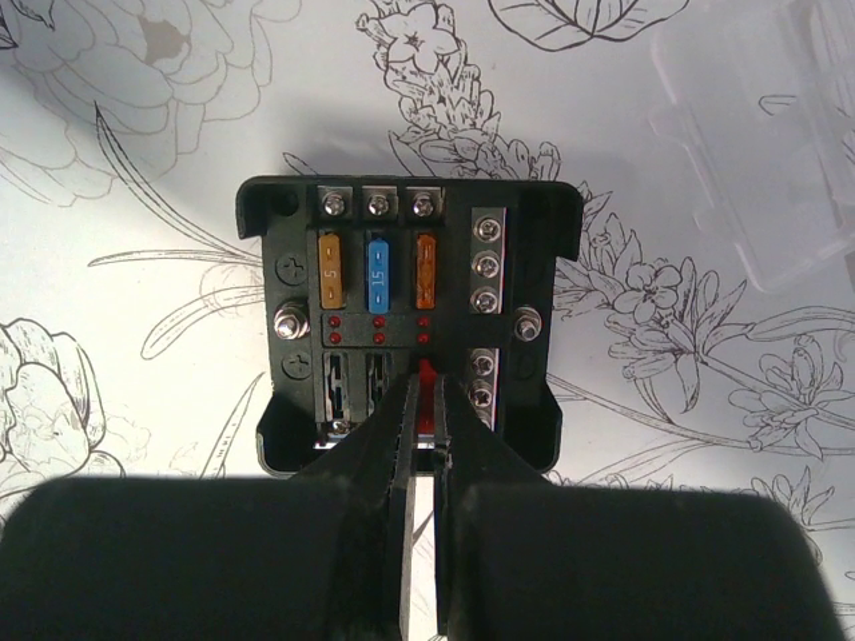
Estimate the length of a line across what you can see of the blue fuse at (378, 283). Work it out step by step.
True size ≈ 2.0 cm
Opposite edges: (378, 238), (378, 313)
Apparent size = 313 - 238 = 75 px
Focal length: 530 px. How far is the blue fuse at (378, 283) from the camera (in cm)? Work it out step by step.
Distance from the camera = focal length · true size / apparent size = 530 · 2.0 / 75 = 14.1 cm
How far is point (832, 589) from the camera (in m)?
0.22
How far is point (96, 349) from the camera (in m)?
0.17
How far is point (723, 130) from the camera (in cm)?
16.1
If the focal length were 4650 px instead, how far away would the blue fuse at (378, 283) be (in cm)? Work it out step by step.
Distance from the camera = focal length · true size / apparent size = 4650 · 2.0 / 75 = 124.0 cm
